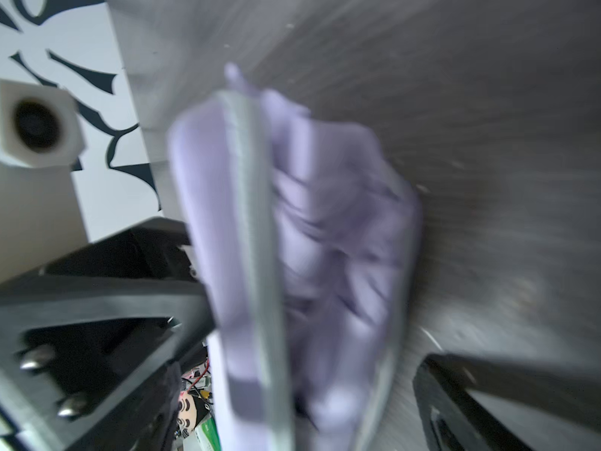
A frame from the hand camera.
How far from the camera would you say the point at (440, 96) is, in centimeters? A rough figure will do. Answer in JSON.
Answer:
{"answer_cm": 7}
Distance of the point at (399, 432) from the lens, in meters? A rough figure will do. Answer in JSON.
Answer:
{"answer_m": 0.11}
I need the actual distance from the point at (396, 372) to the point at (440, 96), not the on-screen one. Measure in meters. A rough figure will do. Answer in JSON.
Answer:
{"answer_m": 0.10}
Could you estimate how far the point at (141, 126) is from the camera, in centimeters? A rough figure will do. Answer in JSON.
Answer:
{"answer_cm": 57}
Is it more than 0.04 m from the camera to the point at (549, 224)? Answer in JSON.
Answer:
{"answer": true}
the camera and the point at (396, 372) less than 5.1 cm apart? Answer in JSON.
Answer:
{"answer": false}
